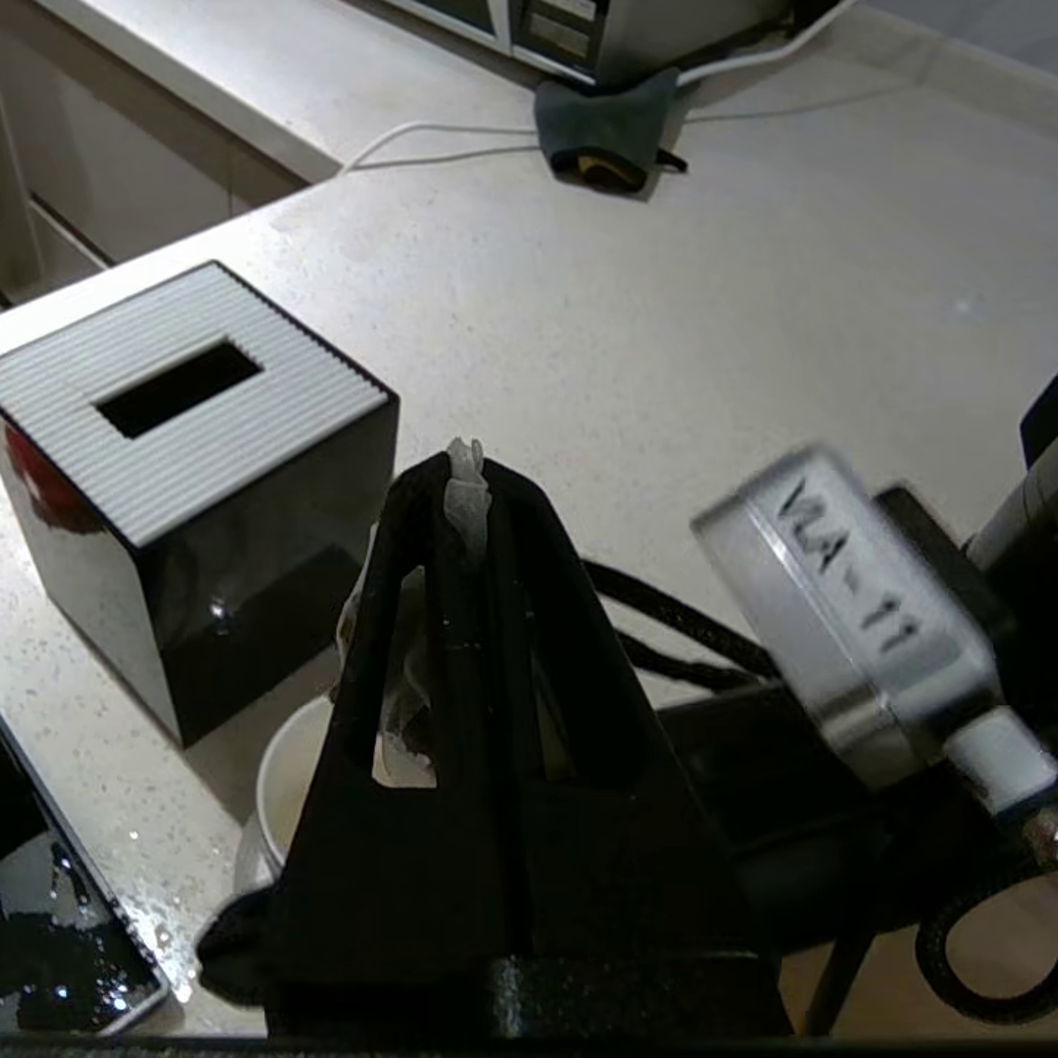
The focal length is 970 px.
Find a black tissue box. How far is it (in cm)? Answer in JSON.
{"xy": [188, 428], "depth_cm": 38.7}
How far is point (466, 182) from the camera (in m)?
0.794
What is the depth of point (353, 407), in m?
0.399
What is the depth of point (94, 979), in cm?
39.1
